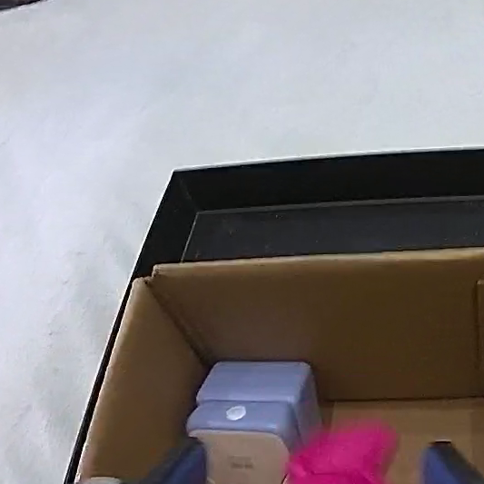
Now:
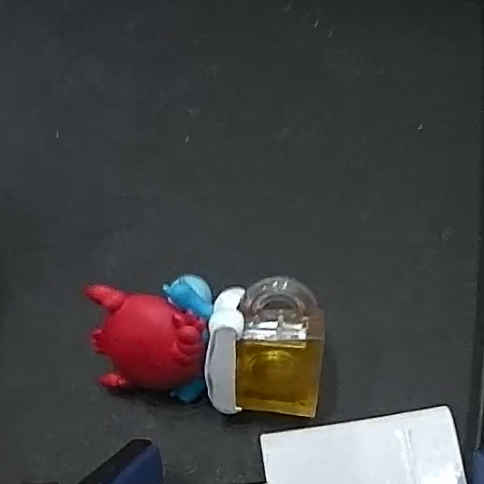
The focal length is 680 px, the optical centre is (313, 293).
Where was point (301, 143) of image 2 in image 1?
out of view
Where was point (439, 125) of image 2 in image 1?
out of view
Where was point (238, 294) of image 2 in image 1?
out of view
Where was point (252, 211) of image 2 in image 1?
out of view
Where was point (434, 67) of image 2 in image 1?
out of view
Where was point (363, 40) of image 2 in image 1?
out of view
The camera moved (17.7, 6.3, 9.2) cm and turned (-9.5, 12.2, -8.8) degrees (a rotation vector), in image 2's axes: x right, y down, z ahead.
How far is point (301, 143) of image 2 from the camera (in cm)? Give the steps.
Same point in image 1: out of view, so can't triangulate
Depth by eye ~ 21.2 cm
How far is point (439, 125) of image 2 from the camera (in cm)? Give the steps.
Same point in image 1: out of view, so can't triangulate
Depth by eye ~ 21.9 cm
